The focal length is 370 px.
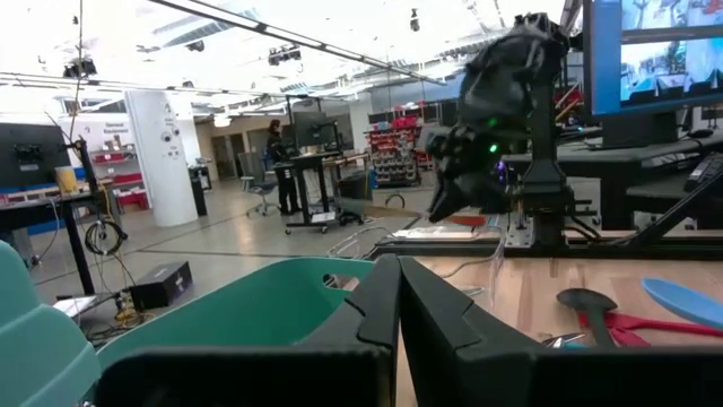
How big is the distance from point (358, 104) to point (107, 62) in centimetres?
322.4

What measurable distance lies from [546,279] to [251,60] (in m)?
5.246

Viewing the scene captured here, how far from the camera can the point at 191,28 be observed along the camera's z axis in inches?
171.65

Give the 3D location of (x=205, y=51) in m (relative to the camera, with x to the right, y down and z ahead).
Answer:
(-2.121, -2.069, 4.835)

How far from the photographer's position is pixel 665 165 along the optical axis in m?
0.780

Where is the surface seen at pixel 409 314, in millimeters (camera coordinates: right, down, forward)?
(11, 26, 87)

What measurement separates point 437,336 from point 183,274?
10.025 feet

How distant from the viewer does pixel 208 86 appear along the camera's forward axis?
4.947 metres

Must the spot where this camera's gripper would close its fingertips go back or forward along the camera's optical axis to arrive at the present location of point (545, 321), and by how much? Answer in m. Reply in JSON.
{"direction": "forward", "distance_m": 0.287}

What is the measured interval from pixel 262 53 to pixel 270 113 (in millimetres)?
799

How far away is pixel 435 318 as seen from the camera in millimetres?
69

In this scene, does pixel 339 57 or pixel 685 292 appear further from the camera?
pixel 339 57

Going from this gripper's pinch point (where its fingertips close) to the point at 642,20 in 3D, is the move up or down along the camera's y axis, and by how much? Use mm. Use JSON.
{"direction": "up", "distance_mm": 380}

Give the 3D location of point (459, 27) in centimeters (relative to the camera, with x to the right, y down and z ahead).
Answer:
(129.6, -244.8, 497.0)

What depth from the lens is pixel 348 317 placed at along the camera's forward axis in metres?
0.069

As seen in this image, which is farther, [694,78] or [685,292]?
[694,78]

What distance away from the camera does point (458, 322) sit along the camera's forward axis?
0.217 ft

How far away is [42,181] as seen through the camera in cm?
254.4

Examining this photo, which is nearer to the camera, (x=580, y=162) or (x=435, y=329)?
(x=435, y=329)

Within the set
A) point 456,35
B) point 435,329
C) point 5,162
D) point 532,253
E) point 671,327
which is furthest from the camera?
point 456,35

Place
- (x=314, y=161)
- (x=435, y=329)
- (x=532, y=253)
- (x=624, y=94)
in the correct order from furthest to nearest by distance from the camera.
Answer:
1. (x=314, y=161)
2. (x=624, y=94)
3. (x=532, y=253)
4. (x=435, y=329)

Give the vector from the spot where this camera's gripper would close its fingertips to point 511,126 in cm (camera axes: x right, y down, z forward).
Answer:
(16.8, -11.7, 33.2)

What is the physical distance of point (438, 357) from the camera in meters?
0.068

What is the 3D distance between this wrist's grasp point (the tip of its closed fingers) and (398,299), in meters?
0.031

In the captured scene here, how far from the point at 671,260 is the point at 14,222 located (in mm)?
3123

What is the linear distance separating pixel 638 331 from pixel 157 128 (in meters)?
4.989

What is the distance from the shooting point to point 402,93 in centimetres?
515.0
